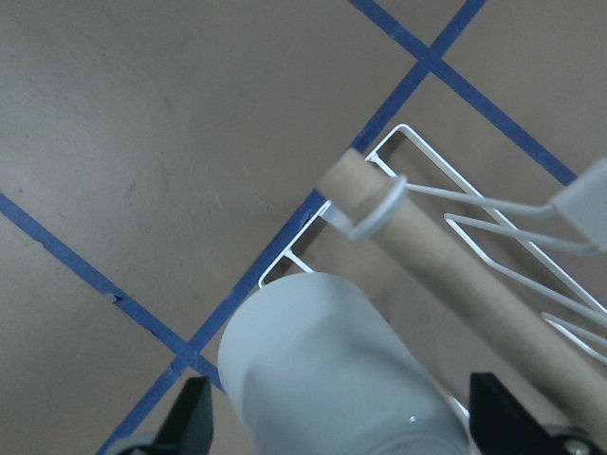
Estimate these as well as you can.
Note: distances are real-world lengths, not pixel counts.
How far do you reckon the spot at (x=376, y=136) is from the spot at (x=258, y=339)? About 15.8 centimeters
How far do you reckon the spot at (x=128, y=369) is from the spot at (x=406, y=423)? About 21.0 centimeters
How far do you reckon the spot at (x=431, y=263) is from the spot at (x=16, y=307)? About 27.6 centimeters
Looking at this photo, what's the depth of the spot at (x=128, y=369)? About 27.9 centimeters
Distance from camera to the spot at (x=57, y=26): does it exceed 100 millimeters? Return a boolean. True
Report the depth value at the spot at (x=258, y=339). About 17.0 centimeters
